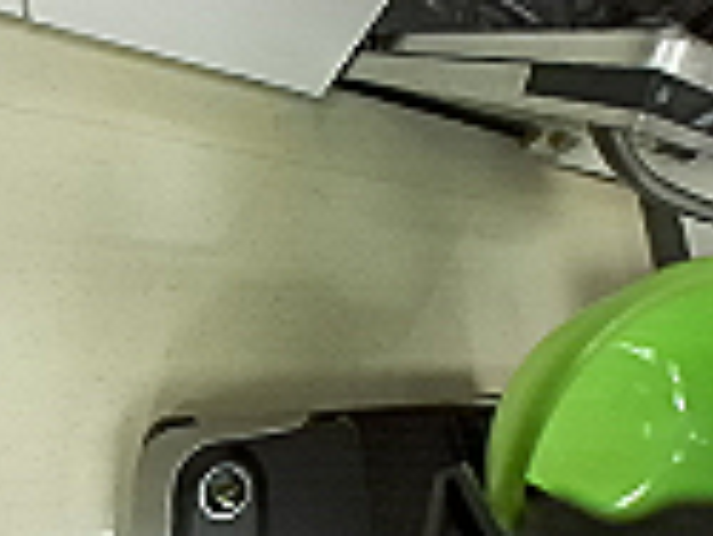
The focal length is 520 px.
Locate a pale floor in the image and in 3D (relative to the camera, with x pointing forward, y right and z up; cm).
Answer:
[196, 259], at (91.2, -27.4, 1.5)

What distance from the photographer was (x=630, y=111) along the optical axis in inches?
15.41

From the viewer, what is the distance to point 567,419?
0.15 meters

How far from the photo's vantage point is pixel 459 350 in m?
1.10

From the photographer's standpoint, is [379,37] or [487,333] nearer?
[379,37]

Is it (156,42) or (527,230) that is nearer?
(156,42)

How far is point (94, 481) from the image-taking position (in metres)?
0.76

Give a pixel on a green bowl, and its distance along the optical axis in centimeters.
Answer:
(710,402), 15.0 centimeters

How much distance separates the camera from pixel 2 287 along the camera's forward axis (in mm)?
786

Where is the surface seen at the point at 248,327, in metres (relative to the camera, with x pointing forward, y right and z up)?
(0.917, -0.188, -0.105)

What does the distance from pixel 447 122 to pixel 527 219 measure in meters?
0.32

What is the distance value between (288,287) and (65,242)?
14.20 inches

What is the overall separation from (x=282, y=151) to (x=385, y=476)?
64.8cm

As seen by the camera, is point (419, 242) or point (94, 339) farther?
point (419, 242)

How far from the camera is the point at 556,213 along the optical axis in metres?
1.36

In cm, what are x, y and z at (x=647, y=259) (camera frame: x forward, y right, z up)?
(150.0, 87.2, 2.6)

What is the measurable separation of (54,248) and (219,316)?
26.8 centimetres

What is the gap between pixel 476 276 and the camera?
117.9cm

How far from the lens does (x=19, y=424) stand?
2.462 ft
